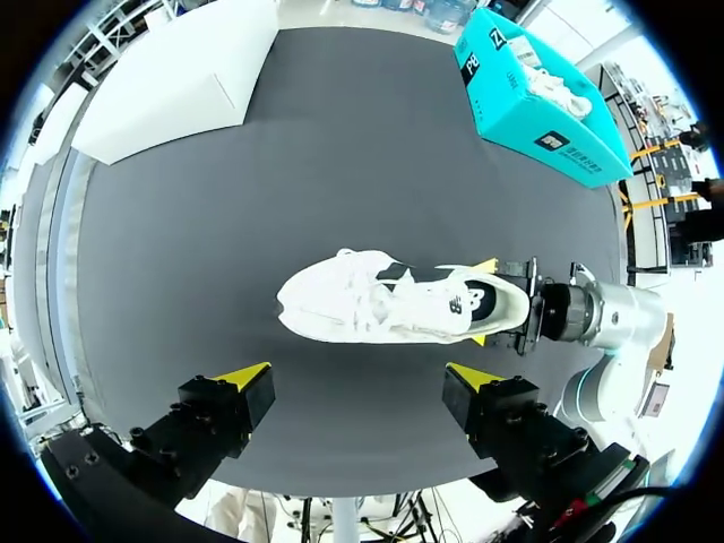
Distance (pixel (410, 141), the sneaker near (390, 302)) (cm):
25
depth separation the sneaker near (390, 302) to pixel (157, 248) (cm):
5
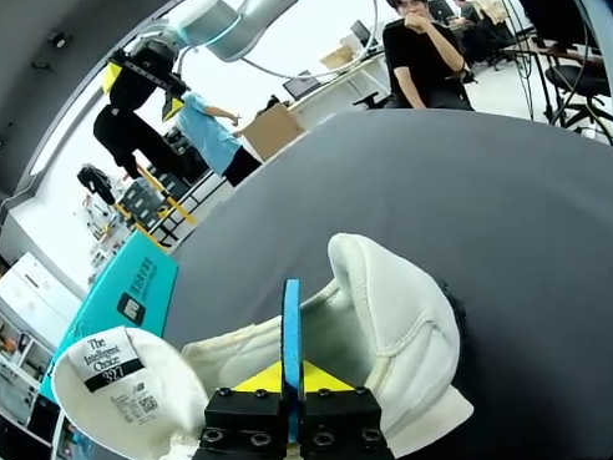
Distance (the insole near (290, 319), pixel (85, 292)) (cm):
354
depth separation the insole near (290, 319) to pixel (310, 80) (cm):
255
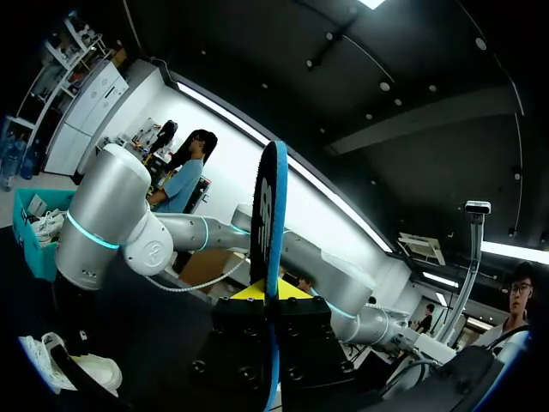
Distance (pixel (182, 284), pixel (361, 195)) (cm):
357
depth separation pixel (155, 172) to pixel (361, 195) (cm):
111
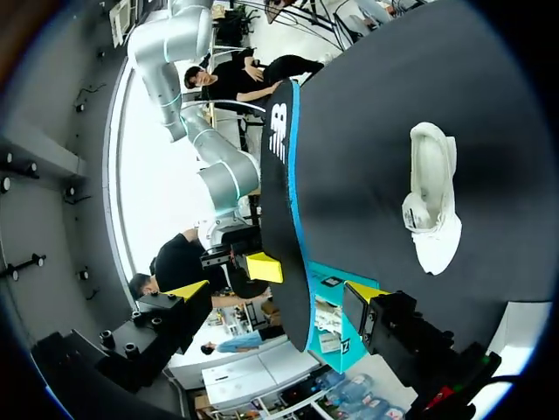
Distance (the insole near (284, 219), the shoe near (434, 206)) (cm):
31
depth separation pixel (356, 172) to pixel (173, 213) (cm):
226
